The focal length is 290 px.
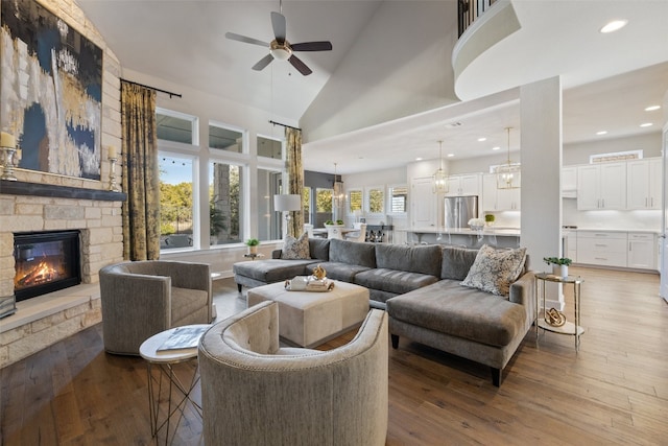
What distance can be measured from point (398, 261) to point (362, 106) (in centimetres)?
321

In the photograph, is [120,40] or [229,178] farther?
[229,178]

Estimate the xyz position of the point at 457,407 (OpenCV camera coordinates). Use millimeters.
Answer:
(796, 1190, 1877)

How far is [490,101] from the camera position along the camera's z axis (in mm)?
4270

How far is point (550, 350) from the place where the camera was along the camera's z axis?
2.65 meters

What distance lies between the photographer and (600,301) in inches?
161

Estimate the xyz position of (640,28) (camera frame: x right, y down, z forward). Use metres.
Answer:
(2.70, -1.71, 2.57)

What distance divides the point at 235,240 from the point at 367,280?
11.8 ft

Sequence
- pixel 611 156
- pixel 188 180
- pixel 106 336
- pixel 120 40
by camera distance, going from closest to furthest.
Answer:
1. pixel 106 336
2. pixel 120 40
3. pixel 188 180
4. pixel 611 156

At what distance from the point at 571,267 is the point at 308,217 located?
776cm

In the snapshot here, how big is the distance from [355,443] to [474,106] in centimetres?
470

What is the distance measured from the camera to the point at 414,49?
482cm

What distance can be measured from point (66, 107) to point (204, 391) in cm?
386

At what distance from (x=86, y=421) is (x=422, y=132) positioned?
601 cm

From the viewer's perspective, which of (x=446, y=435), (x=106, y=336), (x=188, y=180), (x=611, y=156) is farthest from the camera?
(x=611, y=156)

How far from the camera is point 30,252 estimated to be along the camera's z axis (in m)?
3.03

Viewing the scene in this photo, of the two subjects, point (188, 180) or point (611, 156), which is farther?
point (611, 156)

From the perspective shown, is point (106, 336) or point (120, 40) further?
point (120, 40)

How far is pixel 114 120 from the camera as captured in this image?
415 cm

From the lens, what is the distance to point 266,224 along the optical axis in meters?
7.04

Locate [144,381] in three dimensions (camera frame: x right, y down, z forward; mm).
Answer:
(-1401, 1174, 2156)

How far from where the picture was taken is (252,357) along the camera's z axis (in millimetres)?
1021

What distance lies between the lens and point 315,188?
1107 centimetres
